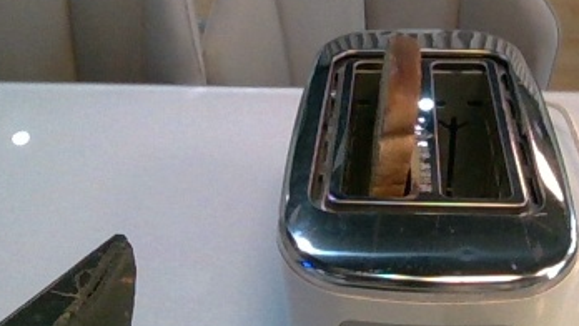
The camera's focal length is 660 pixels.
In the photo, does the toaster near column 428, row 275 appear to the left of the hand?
Nope.

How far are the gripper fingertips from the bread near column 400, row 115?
265 millimetres in a straight line.

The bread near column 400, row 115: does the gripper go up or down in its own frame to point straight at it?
Go down.

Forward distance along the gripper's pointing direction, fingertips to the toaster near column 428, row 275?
Still 147 millimetres.

